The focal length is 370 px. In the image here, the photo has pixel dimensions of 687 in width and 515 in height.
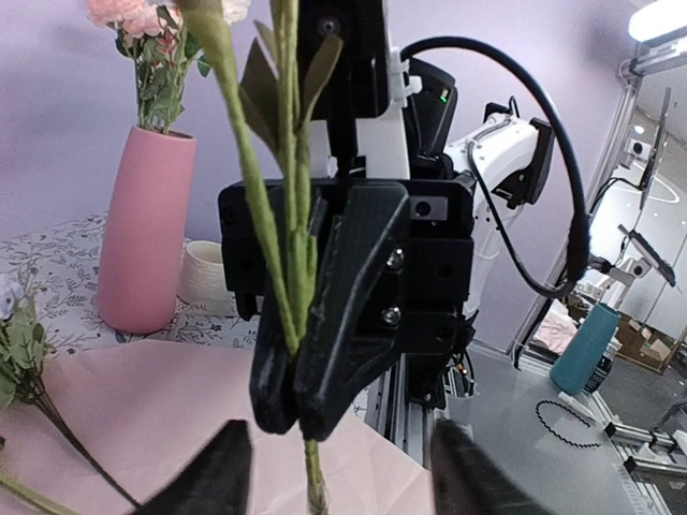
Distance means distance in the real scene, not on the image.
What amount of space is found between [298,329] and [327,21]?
0.091m

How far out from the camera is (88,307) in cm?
45.1

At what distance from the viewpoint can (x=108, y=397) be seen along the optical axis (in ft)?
1.085

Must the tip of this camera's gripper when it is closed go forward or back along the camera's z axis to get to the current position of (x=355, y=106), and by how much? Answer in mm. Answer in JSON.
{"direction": "forward", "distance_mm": 34}

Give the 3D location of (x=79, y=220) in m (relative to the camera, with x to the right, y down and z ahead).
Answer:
(-0.581, -0.072, 0.674)

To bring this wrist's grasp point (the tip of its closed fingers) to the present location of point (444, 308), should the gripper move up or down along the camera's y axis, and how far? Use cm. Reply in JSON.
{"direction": "up", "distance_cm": 3.0}

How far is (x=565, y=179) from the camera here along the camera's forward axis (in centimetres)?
68.0

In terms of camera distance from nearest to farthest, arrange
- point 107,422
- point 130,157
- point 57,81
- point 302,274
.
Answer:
point 302,274 < point 107,422 < point 130,157 < point 57,81

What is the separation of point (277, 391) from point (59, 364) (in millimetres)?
425

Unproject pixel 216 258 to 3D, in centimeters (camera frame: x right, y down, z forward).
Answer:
(-21.7, 0.9, 61.7)

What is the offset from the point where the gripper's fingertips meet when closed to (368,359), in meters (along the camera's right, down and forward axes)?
(0.008, -0.020, 0.013)

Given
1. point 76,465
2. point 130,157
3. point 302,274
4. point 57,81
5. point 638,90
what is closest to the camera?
point 302,274

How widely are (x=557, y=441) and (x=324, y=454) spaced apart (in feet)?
1.451

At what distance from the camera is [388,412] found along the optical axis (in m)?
0.493

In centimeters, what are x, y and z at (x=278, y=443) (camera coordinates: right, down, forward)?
(-6.9, 21.5, 37.0)

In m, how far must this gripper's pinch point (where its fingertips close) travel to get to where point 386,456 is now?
0.356

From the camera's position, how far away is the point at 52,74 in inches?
17.93

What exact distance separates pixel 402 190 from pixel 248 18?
2.684 ft

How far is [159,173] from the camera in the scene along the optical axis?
0.381 metres

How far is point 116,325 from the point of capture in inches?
16.88

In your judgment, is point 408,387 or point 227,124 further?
point 227,124

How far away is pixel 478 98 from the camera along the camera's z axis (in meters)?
0.671

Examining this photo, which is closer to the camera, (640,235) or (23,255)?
(23,255)

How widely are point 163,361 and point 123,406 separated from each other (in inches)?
3.61

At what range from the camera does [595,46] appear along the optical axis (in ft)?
1.923

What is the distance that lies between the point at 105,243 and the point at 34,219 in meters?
0.333
